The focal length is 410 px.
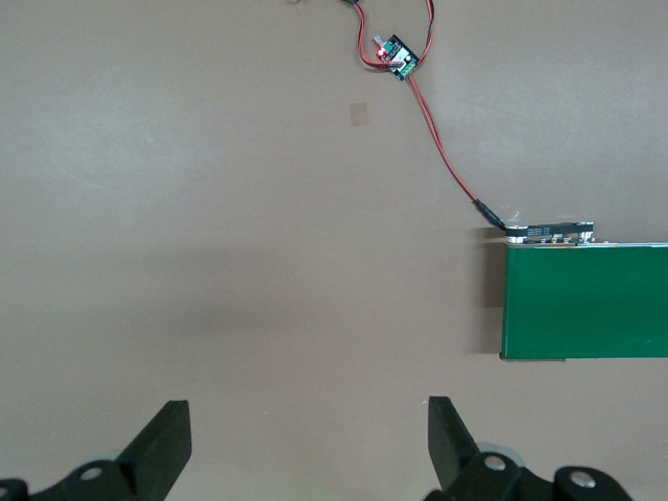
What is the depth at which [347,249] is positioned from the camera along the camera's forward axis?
0.583m

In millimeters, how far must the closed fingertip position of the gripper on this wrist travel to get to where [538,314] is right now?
442

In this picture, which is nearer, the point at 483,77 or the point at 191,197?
the point at 483,77

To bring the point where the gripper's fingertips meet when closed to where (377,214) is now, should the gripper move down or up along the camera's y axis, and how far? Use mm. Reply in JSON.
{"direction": "up", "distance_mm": 120}

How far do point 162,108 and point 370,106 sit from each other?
288mm

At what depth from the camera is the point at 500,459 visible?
10.4cm

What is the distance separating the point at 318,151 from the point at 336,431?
1.407 ft

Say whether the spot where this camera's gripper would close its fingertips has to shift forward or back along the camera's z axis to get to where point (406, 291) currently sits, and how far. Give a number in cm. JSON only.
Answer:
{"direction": "forward", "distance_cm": 42.6}

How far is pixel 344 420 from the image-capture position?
24.86 inches

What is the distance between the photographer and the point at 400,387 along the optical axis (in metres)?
0.617

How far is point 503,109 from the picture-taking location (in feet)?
1.758

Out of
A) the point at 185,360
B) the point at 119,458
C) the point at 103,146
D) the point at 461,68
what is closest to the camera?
the point at 119,458

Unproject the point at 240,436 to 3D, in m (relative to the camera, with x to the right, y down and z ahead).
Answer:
(-0.155, 0.292, 0.646)

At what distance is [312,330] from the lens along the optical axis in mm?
607

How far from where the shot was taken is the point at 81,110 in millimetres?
564

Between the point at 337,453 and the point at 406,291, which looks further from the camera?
the point at 337,453

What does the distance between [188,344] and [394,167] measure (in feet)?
1.336

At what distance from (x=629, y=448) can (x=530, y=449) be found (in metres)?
0.148

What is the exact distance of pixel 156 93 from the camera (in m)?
0.555

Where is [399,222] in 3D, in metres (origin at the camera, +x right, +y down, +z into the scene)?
(0.088, -0.046, 0.573)

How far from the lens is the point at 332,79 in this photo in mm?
540

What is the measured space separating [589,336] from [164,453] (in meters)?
0.543

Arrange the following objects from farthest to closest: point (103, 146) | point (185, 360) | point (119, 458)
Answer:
1. point (185, 360)
2. point (103, 146)
3. point (119, 458)

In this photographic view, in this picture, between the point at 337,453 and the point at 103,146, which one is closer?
the point at 103,146

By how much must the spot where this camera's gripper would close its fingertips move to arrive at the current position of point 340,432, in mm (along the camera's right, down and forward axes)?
(16, 218, 471)

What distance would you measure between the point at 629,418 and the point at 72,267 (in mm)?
875

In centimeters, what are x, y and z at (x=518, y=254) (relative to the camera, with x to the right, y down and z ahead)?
(22.7, -0.1, 50.5)
